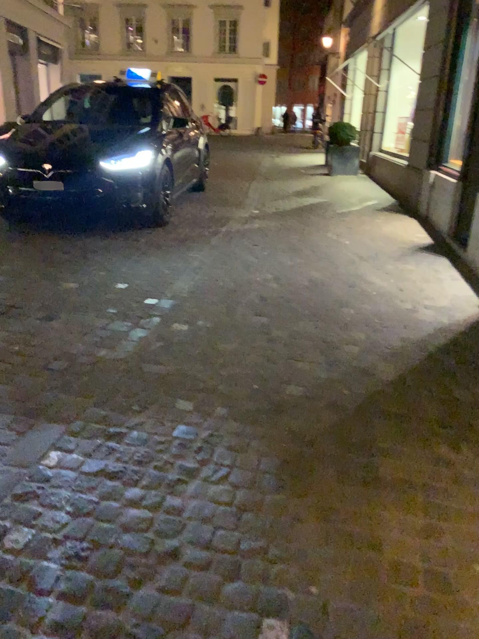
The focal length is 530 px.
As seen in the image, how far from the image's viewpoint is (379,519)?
189 centimetres

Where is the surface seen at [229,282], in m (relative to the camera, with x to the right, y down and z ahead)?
(-0.07, -0.25, 4.40)

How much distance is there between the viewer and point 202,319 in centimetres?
361

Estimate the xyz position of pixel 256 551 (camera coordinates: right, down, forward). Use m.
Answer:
(0.06, 0.79, 1.75)

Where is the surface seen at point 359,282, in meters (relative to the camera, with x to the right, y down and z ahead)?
(1.03, -0.26, 4.49)

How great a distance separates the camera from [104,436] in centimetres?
231

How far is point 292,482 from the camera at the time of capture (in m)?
2.08

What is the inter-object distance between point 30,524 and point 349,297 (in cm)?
294

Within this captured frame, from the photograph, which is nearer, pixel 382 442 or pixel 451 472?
pixel 451 472

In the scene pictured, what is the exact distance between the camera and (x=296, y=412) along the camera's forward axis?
257cm

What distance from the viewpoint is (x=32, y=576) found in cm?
162

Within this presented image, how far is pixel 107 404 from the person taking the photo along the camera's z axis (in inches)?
101

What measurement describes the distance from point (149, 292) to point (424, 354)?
6.72 ft

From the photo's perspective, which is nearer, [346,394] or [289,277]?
[346,394]

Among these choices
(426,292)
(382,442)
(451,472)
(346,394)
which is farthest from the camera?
(426,292)

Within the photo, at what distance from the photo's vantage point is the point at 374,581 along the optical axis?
1.63 metres

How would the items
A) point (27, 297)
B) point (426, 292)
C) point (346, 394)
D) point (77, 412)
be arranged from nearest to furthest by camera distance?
point (77, 412) → point (346, 394) → point (27, 297) → point (426, 292)

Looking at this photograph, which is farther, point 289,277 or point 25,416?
point 289,277

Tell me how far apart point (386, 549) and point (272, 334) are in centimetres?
181

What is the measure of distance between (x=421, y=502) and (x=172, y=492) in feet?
3.08

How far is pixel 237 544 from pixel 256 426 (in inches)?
28.0

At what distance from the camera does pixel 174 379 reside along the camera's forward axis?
282 centimetres

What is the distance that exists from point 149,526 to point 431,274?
3.70 metres
